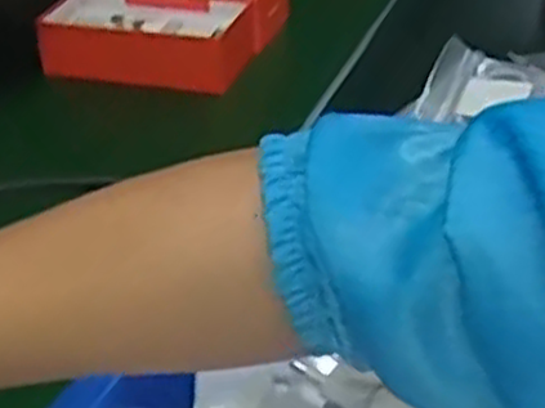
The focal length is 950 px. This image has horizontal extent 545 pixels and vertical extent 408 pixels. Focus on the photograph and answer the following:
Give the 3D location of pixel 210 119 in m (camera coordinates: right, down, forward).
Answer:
(-0.058, -0.080, 0.886)

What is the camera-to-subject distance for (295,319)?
30.4cm

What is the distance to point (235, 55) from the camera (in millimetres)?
822

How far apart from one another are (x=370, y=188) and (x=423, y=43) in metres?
0.948

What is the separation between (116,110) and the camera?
91.6cm

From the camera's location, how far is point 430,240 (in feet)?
0.870

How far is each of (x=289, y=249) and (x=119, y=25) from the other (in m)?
0.606

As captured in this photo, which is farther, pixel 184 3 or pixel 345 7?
pixel 345 7

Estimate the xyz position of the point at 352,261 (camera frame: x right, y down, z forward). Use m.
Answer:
(0.023, 0.017, 0.280)

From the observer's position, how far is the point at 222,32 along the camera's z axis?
82.4cm

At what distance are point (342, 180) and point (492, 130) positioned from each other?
4.6 centimetres

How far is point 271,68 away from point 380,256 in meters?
0.645

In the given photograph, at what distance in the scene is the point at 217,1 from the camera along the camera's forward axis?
845mm

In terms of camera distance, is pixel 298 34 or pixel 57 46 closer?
pixel 57 46

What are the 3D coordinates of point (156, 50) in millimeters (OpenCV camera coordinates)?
(-98, -130, 800)

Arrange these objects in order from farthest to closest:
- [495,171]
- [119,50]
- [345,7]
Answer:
[345,7]
[119,50]
[495,171]

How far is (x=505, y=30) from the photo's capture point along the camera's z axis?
1.081 m

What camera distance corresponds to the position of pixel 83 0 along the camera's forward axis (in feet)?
2.871

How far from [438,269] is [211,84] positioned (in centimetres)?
55.5

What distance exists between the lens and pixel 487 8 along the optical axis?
1115mm

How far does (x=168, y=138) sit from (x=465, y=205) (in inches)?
26.48

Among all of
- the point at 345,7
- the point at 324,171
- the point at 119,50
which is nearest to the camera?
the point at 324,171

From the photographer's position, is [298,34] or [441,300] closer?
[441,300]
